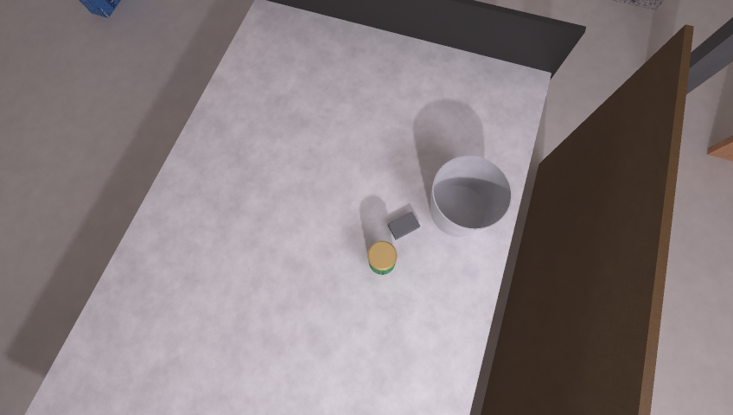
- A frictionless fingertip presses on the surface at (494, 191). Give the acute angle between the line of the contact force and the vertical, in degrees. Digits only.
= 84
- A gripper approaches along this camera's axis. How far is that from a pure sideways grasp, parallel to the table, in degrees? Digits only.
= 73
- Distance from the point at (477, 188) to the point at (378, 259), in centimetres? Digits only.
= 36.8
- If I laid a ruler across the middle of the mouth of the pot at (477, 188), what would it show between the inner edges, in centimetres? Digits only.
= 18.6
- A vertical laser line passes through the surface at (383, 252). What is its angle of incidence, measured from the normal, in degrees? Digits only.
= 0
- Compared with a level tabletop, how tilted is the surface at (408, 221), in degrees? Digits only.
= 0
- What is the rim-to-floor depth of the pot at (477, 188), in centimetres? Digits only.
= 15.8
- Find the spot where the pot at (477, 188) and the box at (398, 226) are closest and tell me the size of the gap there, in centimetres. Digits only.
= 4.1
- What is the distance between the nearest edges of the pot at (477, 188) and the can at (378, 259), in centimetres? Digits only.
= 13.5
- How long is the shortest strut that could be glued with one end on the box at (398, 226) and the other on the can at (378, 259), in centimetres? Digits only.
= 3.4
